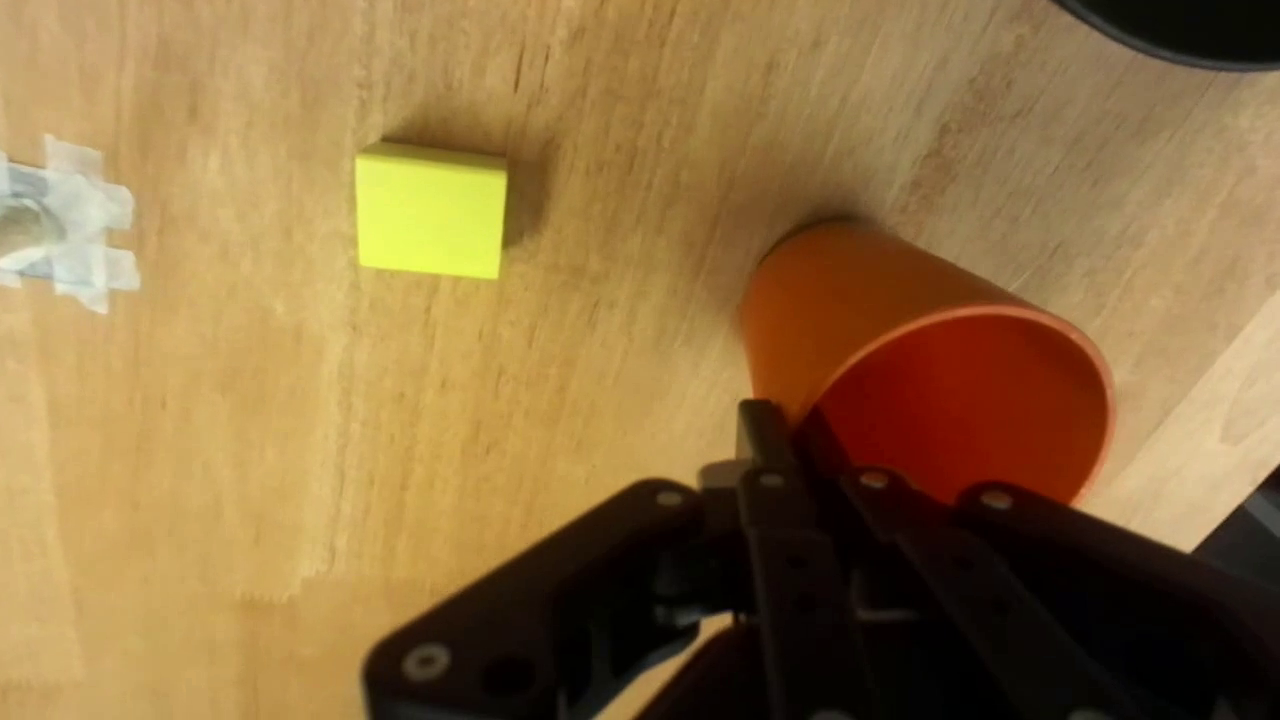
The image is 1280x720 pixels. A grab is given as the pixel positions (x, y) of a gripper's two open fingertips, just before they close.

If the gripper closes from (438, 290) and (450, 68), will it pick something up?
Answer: Yes

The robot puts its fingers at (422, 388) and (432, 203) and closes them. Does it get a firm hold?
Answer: No

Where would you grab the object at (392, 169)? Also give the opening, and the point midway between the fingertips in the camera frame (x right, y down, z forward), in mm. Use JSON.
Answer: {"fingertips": [[326, 173], [547, 201]], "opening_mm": 56, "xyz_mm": [-53, -46, 193]}

